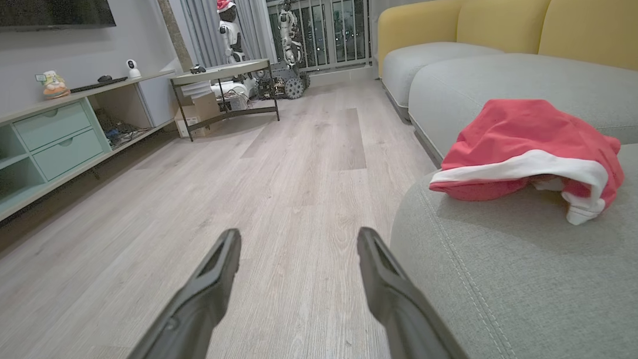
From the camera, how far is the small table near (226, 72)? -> 2.17 m
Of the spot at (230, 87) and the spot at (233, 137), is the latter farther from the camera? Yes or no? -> no
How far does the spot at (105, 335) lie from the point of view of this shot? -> 0.71 m
